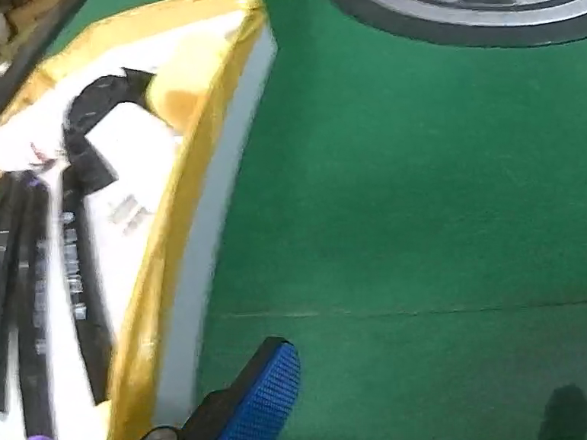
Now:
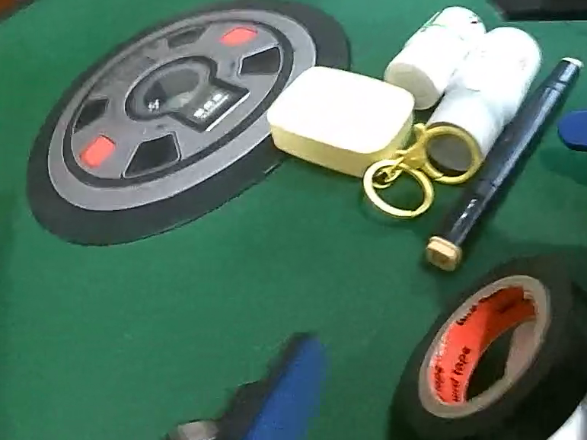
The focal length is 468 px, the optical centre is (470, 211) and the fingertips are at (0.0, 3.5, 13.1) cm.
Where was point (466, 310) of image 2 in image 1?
out of view
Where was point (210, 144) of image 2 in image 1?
[542, 1]
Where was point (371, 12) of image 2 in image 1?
out of view
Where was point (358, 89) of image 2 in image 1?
out of view
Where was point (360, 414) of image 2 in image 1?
out of view
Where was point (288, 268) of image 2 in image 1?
out of view
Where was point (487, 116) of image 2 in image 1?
out of view
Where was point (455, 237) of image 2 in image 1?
out of view
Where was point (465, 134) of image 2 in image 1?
out of view
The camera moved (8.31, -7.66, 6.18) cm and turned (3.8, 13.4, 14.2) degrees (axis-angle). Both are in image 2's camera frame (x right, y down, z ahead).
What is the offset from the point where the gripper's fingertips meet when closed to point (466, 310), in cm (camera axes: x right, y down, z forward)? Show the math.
In image 1: out of view, so can't triangulate
Estimated depth: about 13.8 cm
Right of the camera = (x - centre x) * depth / focal length = (466 - 470) * 13.8 / 468 = -0.1 cm
Down from the camera = (y - centre y) * depth / focal length = (310 - 211) * 13.8 / 468 = 2.9 cm
From the fingertips = (right, down, depth) - fingertips = (-0.1, 2.9, 13.8) - (0.0, 3.5, 13.1) = (-0.1, -0.6, 0.7) cm
Between the fingers? maybe
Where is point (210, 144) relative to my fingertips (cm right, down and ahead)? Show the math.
In image 1: (542, 1)
Lens distortion: too large to triangulate
Estimated depth: about 21.2 cm
Right of the camera: about -13.3 cm
Down from the camera: about -3.5 cm
From the fingertips = (right, down, depth) - fingertips = (-13.3, -3.5, 21.2) - (0.0, 3.5, 13.1) = (-13.3, -7.0, 8.1) cm
Between the fingers? no
